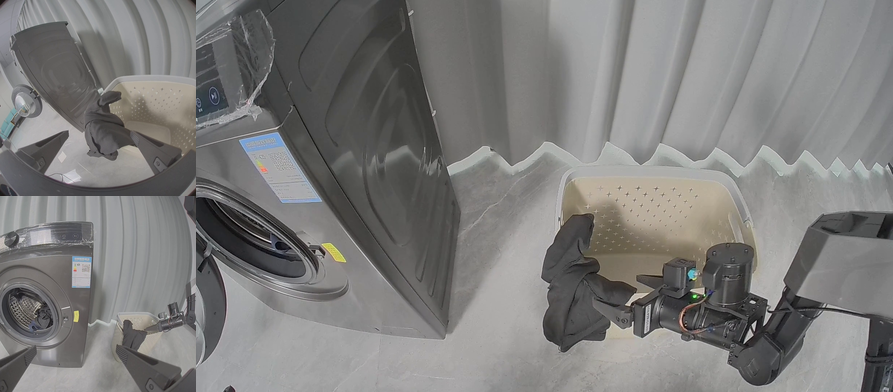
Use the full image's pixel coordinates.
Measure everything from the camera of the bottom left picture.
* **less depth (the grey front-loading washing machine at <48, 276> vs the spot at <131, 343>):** The grey front-loading washing machine at <48, 276>
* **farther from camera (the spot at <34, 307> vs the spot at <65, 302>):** The spot at <34, 307>
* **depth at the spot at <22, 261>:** 220 millimeters
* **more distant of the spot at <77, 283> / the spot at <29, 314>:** The spot at <29, 314>
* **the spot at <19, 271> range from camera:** 232 millimeters
